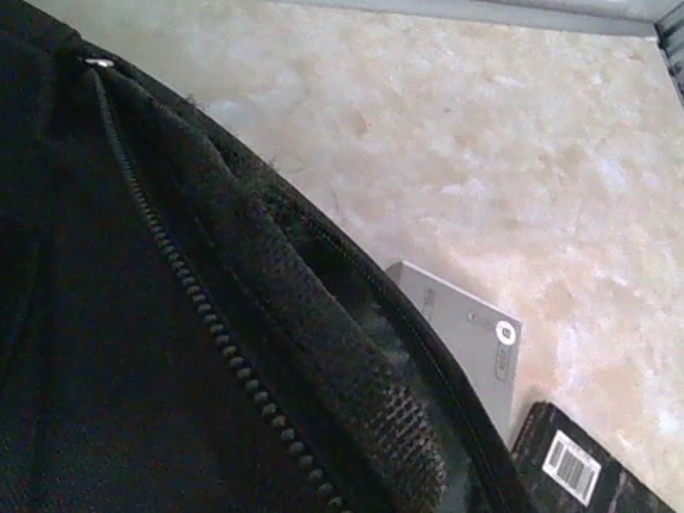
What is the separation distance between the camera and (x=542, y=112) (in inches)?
20.01

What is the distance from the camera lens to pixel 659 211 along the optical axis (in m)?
0.538

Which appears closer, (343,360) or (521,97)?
(343,360)

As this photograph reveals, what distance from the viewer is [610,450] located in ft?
1.372

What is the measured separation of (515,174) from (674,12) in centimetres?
34.0

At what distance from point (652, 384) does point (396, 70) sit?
0.934ft

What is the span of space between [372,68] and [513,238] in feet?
0.472

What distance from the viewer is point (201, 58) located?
1.254ft

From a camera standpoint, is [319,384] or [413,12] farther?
[413,12]

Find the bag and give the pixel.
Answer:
(63,415)

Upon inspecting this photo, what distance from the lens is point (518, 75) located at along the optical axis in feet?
1.674

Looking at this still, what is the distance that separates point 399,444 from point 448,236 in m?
0.350

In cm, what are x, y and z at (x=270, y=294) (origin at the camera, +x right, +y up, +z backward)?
(-0.9, -0.5, -8.5)

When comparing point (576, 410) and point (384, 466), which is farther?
point (576, 410)

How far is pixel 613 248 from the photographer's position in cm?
49.3

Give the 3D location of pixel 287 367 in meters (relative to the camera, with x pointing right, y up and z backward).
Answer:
(-0.006, -0.013, -0.080)

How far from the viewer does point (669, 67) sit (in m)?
0.685

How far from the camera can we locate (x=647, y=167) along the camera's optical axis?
552mm
